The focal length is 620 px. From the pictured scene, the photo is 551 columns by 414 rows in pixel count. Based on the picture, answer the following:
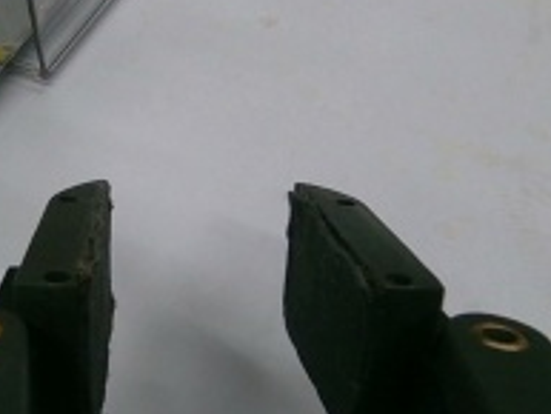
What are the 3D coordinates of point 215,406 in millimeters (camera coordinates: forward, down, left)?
(114, 37, 11)

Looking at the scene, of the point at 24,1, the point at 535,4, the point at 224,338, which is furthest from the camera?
the point at 535,4

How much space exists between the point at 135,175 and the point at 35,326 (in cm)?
8.0

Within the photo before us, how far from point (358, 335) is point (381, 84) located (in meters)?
0.111

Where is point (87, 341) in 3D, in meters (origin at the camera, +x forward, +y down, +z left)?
(0.071, 0.016, 0.022)

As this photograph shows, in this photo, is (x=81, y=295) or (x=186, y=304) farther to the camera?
(x=186, y=304)

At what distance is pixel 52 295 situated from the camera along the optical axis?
0.067 metres

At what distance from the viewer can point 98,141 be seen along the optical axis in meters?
0.150

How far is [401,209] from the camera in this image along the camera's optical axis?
0.148 m

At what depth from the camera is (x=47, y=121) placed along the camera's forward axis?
151 mm

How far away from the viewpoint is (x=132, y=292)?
0.126 m

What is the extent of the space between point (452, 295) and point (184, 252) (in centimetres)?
5.6

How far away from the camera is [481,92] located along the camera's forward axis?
0.177 m

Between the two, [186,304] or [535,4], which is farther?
[535,4]

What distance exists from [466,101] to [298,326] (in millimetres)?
100

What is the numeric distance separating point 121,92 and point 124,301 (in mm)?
63

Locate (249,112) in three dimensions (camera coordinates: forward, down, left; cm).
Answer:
(16.2, -2.4, 0.7)

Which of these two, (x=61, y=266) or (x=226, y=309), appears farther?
(x=226, y=309)

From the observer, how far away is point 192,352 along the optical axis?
0.120m

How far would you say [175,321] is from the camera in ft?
0.404

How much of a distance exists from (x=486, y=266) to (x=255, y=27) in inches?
3.64

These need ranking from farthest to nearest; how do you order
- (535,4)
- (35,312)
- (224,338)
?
1. (535,4)
2. (224,338)
3. (35,312)

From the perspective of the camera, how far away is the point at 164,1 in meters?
0.187
